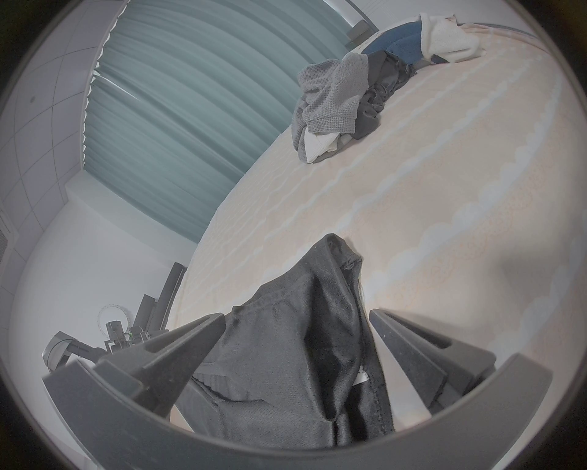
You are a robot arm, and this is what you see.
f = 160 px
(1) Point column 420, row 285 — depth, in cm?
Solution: 8.0 cm.
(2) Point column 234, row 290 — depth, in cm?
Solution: 27.8 cm.
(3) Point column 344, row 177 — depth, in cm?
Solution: 20.2 cm.
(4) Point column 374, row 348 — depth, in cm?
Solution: 8.1 cm.
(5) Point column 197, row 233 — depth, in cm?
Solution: 229.7 cm.
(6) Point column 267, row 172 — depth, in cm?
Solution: 62.2 cm.
